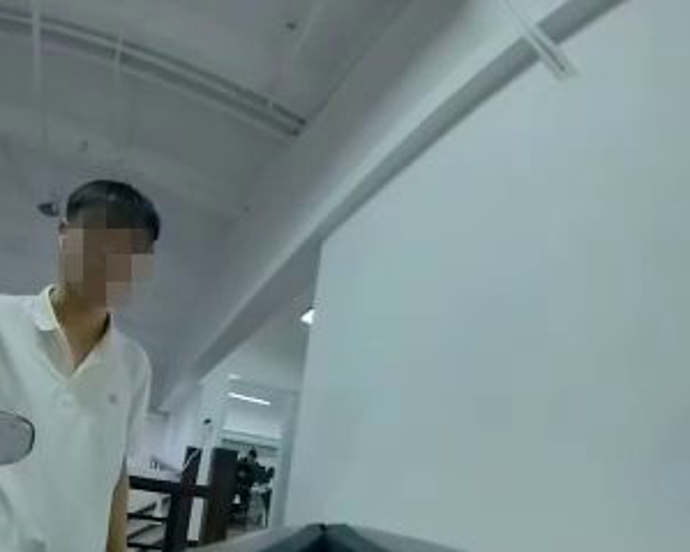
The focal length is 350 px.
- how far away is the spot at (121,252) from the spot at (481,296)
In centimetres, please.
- Approx. 68.8 centimetres
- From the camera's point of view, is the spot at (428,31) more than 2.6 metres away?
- No
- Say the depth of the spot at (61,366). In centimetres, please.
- Approx. 52.0 centimetres
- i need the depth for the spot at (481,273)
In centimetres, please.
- Approx. 68.1 centimetres
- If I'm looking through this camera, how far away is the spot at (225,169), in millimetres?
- Approx. 3148 millimetres
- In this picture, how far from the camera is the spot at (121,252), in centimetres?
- Approx. 58.5 centimetres
